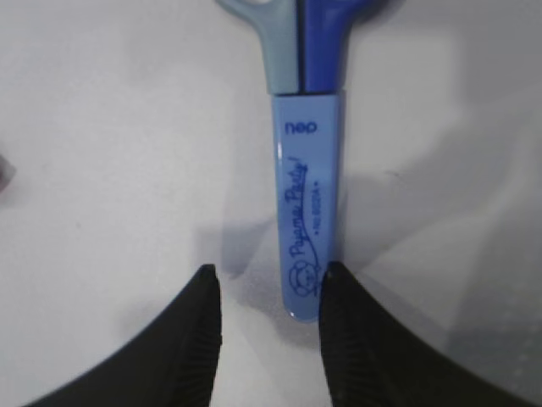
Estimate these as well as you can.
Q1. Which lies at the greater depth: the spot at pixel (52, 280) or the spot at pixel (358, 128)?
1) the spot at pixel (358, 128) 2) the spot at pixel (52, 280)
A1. 2) the spot at pixel (52, 280)

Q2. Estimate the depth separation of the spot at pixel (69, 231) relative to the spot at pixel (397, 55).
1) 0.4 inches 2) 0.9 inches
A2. 2) 0.9 inches

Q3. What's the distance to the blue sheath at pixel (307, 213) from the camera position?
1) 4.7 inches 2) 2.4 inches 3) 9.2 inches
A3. 1) 4.7 inches

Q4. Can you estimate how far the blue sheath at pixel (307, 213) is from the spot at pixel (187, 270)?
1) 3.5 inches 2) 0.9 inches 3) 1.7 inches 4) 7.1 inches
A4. 3) 1.7 inches

